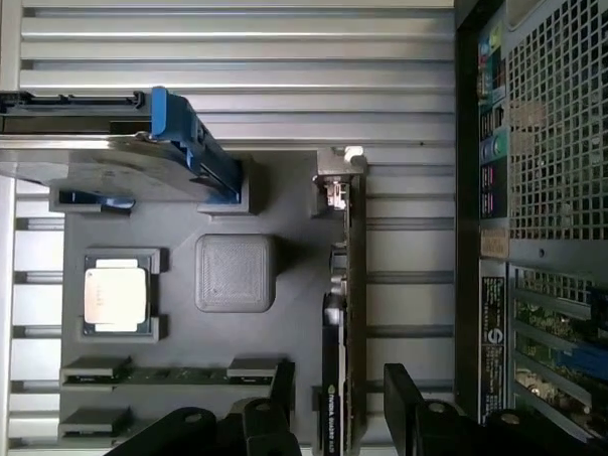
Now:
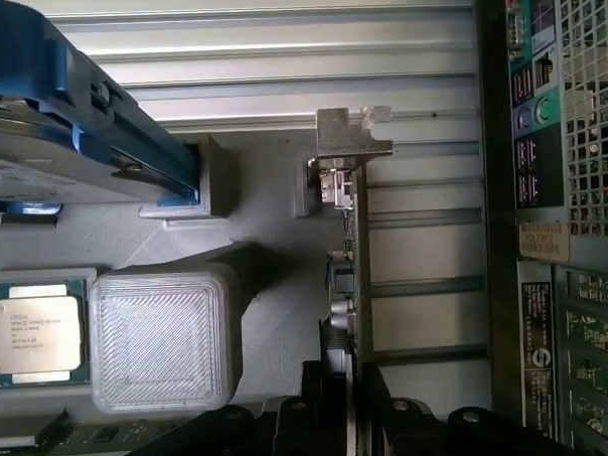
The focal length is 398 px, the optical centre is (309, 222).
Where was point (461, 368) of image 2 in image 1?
[433, 343]
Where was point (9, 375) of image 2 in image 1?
[93, 325]
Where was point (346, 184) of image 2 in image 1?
[342, 193]
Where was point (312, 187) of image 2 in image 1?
[322, 195]
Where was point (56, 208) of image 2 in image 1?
[131, 203]
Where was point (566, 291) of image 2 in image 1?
[514, 284]
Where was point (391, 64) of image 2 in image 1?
[389, 103]
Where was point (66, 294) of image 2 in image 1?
[137, 266]
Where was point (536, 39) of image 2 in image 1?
[495, 92]
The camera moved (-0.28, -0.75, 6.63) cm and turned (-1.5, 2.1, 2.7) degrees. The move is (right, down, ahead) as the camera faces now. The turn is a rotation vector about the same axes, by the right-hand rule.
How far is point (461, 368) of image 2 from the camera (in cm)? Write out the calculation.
In image 1: (433, 343)
Lens distortion: small
With the camera's turn undone = (433, 343) rotated by (1.5, -2.1, -2.7) degrees = (422, 325)
Shift in y = 325 - 368 = -43 px
Pixels from centre = 325 - 222 = 103 px
Depth = (focal length · move down - pixels from centre · move ahead) / shift = (398 · (-0.75) - 103 · 6.63) / (-43) = (-298.5 - 682.89) / (-43) = -981.39 / (-43) = 22.8 cm
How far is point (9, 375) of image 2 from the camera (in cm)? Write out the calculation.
In image 1: (93, 325)
Lens distortion: small
With the camera's turn undone = (93, 325) rotated by (1.5, -2.1, -2.7) degrees = (80, 326)
Shift in x = 80 - 9 = 71 px
Pixels from centre = 80 - 309 = -229 px
Depth = (focal length · move right - pixels from centre · move ahead) / shift = (398 · (-0.28) - (-229) · 6.63) / 71 = (-111.44 - (-1518.27)) / 71 = 1406.83 / 71 = 19.8 cm
